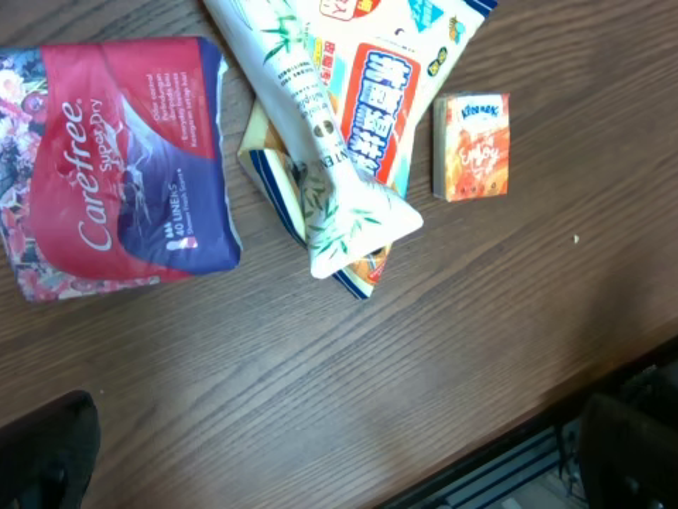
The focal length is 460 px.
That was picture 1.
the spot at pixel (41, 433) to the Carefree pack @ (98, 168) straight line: 19 centimeters
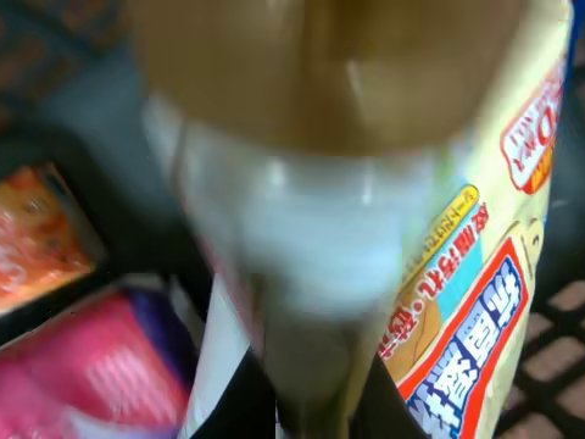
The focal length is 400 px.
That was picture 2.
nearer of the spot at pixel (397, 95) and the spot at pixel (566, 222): The spot at pixel (397, 95)
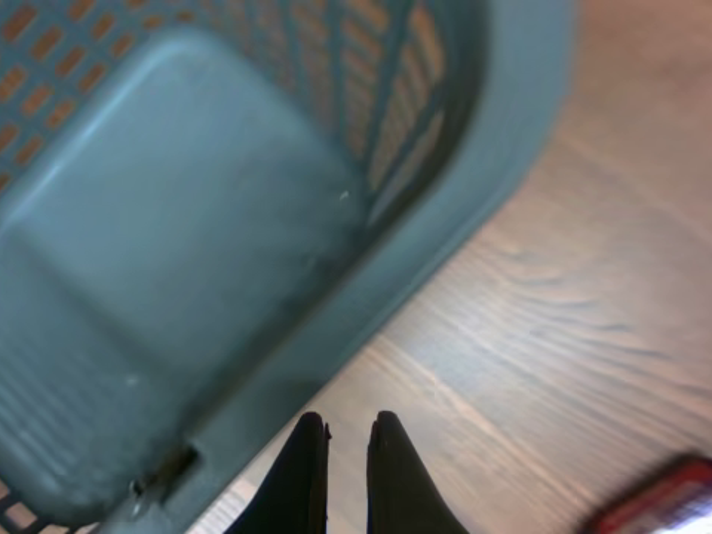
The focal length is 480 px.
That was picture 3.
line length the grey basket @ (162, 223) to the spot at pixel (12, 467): 22 centimeters
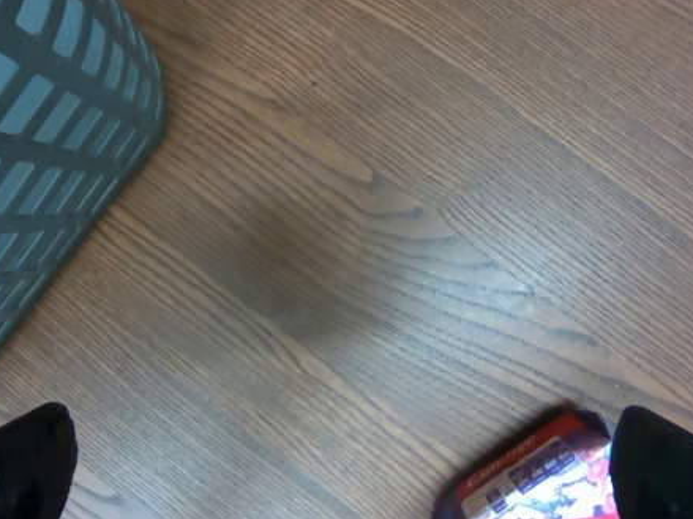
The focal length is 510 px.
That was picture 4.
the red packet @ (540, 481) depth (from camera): 30 centimeters
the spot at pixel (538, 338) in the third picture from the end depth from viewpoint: 19 centimeters
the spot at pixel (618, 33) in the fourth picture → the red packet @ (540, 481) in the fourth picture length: 29 centimeters
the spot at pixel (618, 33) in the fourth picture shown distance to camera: 34 centimeters
